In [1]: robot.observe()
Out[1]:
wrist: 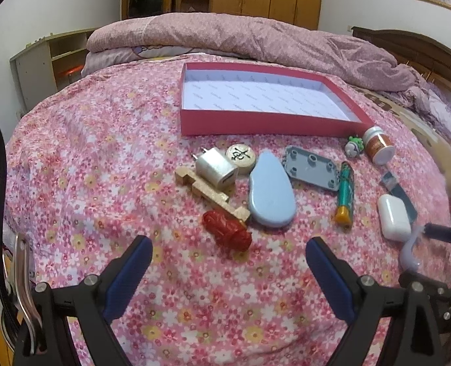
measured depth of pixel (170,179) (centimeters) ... 18.0
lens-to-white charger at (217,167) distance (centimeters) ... 16.4
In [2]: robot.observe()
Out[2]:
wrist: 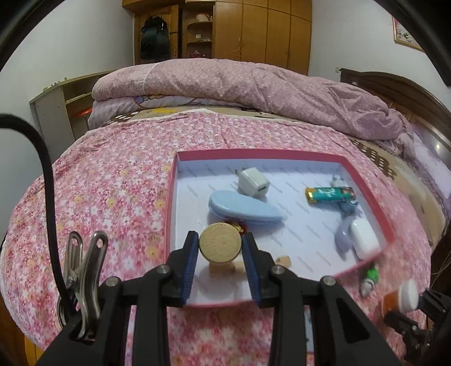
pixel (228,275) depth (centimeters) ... 14.1
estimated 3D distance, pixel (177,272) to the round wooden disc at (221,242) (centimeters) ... 4.7
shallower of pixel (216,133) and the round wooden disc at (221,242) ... round wooden disc at (221,242)
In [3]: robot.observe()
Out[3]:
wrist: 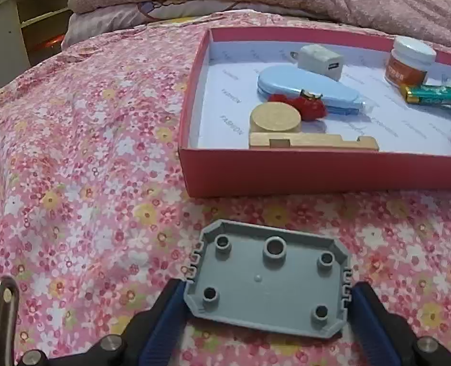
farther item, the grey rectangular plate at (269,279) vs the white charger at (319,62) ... white charger
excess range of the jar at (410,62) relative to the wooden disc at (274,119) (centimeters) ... 2.8
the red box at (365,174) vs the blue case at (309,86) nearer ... red box
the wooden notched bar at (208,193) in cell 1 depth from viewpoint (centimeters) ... 16.3
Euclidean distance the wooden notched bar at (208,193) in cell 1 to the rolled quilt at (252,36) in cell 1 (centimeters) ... 78.2
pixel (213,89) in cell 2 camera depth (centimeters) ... 56.1
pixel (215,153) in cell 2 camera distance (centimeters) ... 21.8
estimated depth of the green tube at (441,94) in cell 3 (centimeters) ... 19.0
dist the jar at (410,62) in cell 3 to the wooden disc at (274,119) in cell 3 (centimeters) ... 14.5
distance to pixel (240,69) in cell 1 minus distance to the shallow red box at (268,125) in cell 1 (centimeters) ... 10.0
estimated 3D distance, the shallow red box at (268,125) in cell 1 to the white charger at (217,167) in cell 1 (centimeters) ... 9.4
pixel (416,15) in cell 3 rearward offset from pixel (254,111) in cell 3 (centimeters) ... 34.1
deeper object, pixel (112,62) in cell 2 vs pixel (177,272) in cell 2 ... pixel (112,62) in cell 2
